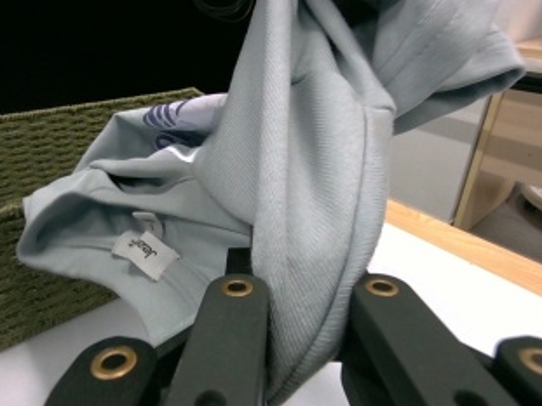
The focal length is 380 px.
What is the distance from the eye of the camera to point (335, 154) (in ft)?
0.29

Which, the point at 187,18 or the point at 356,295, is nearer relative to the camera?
the point at 356,295

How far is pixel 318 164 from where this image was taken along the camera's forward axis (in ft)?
0.30

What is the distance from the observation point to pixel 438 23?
100 millimetres

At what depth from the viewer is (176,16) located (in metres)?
1.14

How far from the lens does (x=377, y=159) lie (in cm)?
9.0

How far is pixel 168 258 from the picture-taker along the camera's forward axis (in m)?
0.15

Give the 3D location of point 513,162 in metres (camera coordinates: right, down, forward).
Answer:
(0.816, -0.135, 1.306)

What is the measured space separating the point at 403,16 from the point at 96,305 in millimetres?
339

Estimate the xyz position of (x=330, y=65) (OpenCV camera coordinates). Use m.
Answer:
(0.016, -0.037, 0.103)

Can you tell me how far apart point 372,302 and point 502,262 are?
47.2cm

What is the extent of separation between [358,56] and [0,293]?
314 mm

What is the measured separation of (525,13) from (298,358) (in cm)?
151.0

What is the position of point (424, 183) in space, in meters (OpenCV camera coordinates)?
(0.605, -0.076, 1.524)

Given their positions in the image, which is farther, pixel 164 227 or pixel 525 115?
pixel 525 115

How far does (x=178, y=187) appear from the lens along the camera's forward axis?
161 millimetres

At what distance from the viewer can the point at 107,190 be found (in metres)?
0.17

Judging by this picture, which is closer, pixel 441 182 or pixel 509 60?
pixel 509 60

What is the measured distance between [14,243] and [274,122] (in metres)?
0.28

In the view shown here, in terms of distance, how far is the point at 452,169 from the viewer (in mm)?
1432

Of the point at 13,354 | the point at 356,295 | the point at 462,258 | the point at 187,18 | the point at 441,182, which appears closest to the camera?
the point at 356,295

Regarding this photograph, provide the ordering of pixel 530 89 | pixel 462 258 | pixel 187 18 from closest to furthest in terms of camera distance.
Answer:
1. pixel 462 258
2. pixel 530 89
3. pixel 187 18

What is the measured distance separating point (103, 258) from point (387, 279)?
0.424 feet
